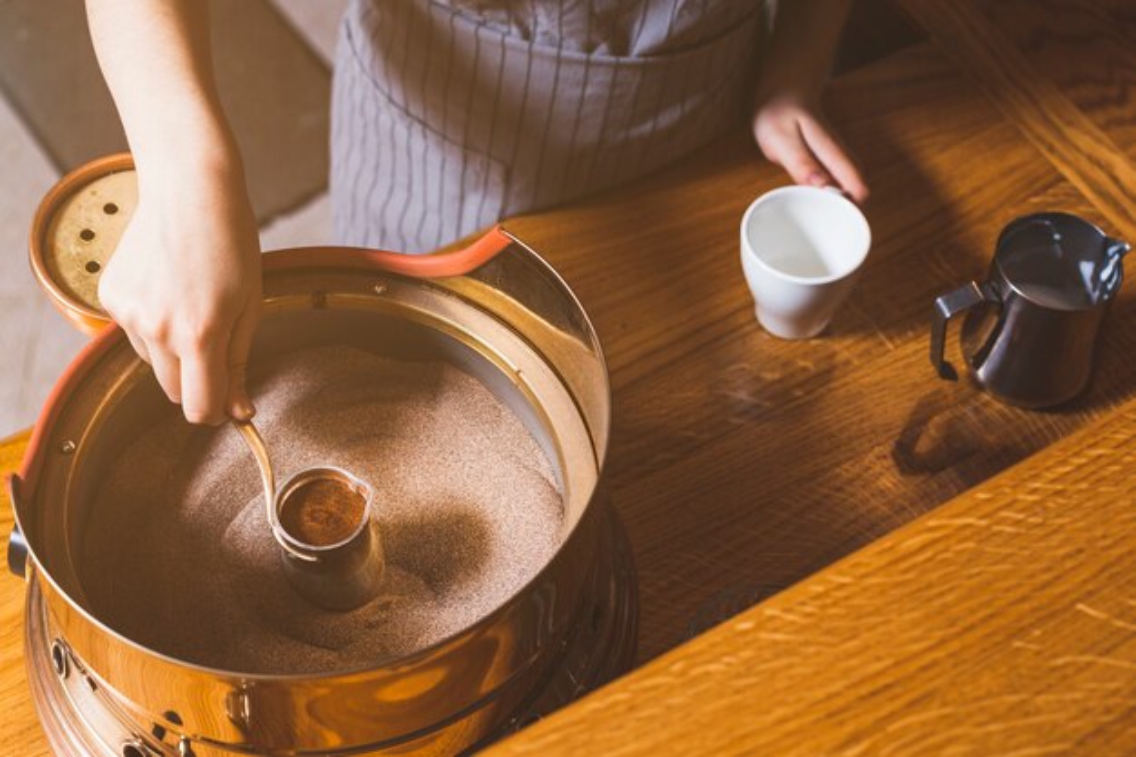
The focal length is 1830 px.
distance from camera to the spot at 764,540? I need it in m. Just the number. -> 0.994
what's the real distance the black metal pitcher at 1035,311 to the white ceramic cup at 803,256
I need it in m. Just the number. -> 0.162
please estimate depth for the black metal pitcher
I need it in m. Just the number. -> 0.979
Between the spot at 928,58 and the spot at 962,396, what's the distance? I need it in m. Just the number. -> 0.263
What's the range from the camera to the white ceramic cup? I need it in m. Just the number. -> 1.093
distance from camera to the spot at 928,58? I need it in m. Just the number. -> 1.191
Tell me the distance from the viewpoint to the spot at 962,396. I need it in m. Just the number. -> 1.044
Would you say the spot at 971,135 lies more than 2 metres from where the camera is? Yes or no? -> no
